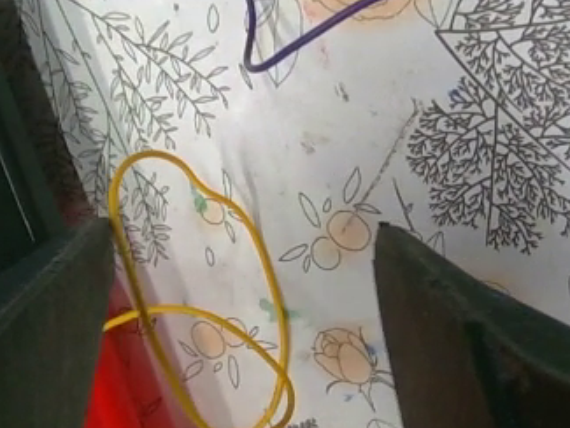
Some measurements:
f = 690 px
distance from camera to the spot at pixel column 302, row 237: 202 mm
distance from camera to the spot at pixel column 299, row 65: 187 mm
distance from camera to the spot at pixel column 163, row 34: 197 mm
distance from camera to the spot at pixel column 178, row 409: 234 mm
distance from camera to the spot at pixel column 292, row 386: 216 mm
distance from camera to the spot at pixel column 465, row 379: 93 mm
